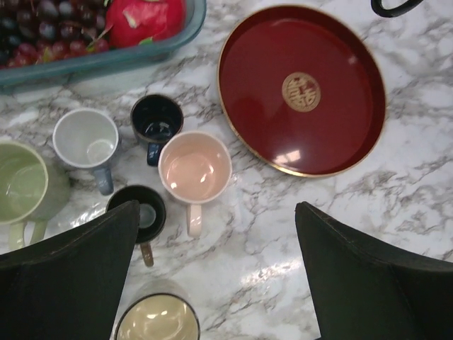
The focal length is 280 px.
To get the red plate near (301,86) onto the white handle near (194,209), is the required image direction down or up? down
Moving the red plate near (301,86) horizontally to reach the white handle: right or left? left
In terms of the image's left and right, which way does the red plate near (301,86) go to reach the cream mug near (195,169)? left
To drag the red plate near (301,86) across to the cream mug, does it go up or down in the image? down
